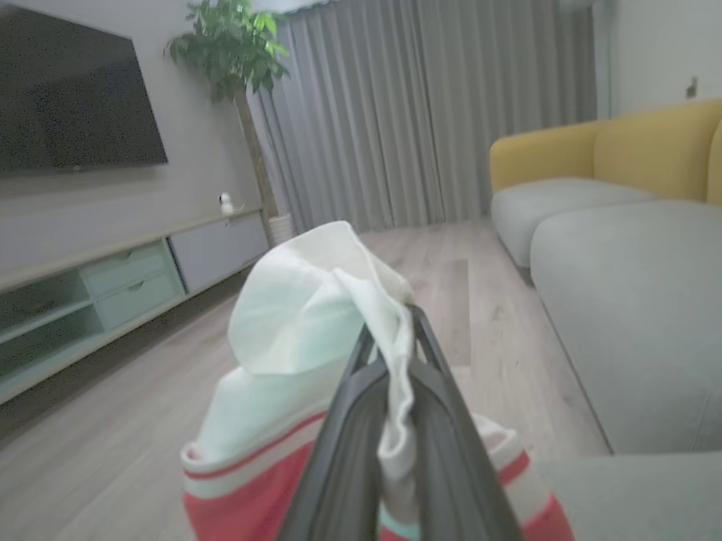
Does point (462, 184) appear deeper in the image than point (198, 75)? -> Yep.
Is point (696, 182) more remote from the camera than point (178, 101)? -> Nope.
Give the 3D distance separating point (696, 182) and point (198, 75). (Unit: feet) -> About 10.2 feet.
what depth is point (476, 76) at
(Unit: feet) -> About 10.1 feet.
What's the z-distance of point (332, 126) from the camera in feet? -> About 11.6 feet.
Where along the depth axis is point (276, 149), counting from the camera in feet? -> About 12.3 feet.
